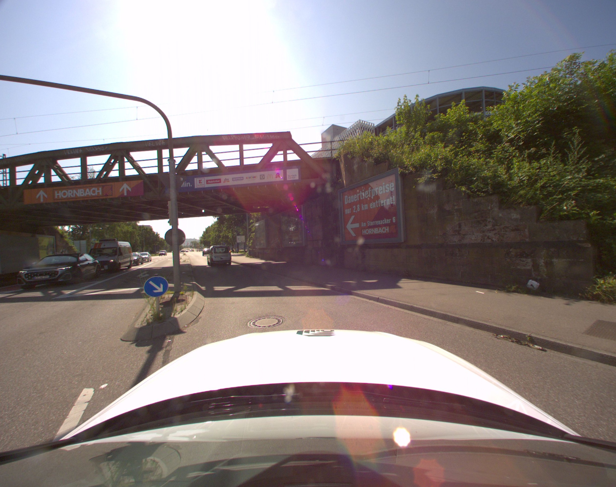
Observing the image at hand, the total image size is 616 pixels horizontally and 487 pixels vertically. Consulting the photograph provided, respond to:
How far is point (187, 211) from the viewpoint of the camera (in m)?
21.9

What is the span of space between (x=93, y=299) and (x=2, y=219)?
23.0 meters

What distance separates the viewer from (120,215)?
2202cm

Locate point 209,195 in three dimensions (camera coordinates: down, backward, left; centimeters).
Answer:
(-301, -1495, 667)

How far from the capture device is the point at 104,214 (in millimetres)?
20309

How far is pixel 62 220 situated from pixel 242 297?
26.4m

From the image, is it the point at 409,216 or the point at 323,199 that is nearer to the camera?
the point at 409,216

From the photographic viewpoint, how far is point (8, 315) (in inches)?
262

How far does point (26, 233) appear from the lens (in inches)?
1042

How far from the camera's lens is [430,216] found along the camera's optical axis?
26.5 feet

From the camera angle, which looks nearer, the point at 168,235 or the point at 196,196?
the point at 168,235

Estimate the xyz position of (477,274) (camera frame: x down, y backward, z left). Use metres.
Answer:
(0.93, -6.74, -4.83)

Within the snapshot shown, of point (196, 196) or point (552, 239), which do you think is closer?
point (552, 239)

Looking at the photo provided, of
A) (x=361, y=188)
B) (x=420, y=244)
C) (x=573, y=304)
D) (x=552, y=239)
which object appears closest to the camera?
(x=573, y=304)

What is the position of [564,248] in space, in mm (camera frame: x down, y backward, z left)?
(139, -5188, -5665)

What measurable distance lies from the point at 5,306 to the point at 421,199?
15234 millimetres

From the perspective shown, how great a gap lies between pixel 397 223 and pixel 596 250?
4.96 m

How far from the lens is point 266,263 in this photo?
20034 millimetres

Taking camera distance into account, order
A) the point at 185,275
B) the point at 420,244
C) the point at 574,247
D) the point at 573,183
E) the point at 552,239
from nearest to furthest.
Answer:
the point at 574,247 → the point at 552,239 → the point at 573,183 → the point at 420,244 → the point at 185,275

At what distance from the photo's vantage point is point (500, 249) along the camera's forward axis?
20.5ft

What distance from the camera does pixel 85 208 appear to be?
16586 mm

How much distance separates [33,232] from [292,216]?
107ft

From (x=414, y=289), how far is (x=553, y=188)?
14.3ft
